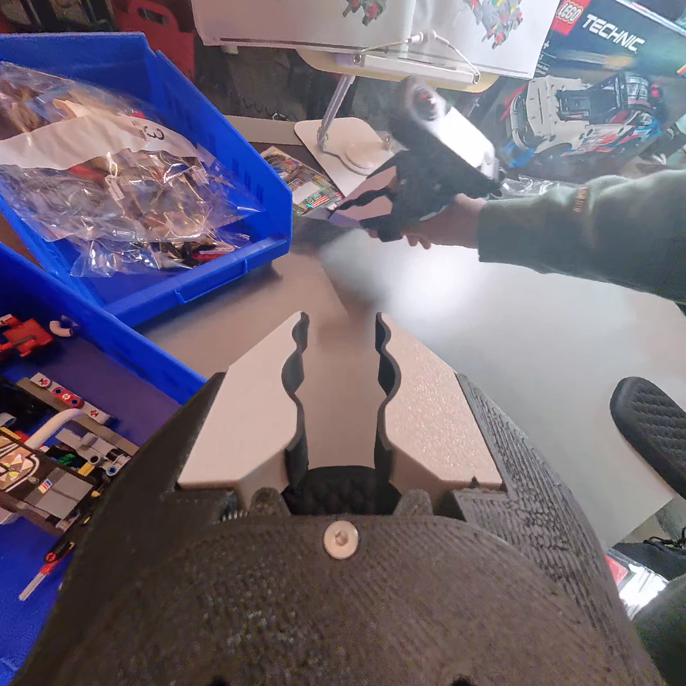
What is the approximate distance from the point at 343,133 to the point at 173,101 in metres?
0.29

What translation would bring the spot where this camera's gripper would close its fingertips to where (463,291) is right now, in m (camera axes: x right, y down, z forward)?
(0.192, -0.067, 0.304)

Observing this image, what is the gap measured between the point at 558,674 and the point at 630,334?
2.294ft

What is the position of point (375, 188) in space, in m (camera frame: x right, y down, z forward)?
(0.038, -0.178, 0.330)

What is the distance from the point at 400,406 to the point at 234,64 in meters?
2.52

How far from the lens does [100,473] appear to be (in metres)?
0.22

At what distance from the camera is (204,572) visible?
0.151ft

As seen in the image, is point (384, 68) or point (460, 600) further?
point (384, 68)

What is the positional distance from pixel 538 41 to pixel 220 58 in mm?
2137

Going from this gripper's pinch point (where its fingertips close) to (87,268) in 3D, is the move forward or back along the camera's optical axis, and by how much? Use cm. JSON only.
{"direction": "forward", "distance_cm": 9.4}

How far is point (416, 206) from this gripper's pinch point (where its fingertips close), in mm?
201

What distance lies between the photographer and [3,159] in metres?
0.24

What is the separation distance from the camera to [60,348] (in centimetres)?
27.1

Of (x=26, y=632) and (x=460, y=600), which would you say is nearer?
(x=460, y=600)

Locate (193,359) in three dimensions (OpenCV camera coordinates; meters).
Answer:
(-0.157, 0.018, 0.302)

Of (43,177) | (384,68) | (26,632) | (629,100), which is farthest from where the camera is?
(629,100)

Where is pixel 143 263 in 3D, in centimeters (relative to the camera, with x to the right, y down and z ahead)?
(-19.5, -7.7, 28.0)

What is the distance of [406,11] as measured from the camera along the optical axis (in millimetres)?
315

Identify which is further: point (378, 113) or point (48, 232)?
point (378, 113)

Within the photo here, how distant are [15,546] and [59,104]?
1.249 feet

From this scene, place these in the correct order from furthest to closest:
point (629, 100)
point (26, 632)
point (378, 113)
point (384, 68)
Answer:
point (378, 113) > point (629, 100) > point (384, 68) > point (26, 632)

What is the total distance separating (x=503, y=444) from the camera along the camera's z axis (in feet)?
0.23

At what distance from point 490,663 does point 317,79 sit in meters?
1.65

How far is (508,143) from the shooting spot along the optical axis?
1.889 feet

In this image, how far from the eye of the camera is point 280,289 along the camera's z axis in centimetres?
36.6

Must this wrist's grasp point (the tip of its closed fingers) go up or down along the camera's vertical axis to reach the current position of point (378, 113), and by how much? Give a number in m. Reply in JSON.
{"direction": "up", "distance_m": 1.527}

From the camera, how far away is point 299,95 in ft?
5.96
